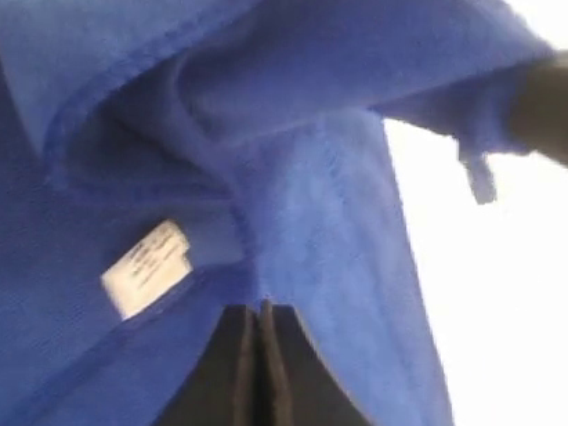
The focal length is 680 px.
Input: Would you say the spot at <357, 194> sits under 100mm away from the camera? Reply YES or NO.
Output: NO
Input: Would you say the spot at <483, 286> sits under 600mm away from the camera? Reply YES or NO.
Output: YES
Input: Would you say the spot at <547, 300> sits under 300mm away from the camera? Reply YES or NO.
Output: NO
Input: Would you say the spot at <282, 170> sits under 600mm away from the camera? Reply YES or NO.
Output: YES
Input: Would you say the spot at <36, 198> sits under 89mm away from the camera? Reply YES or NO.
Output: NO
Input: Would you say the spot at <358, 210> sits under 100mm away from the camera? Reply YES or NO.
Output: NO
